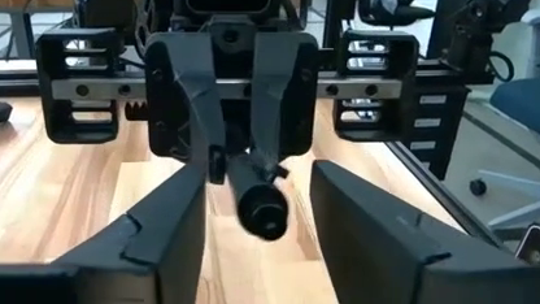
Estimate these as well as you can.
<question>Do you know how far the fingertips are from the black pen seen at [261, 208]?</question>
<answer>0.007 metres</answer>
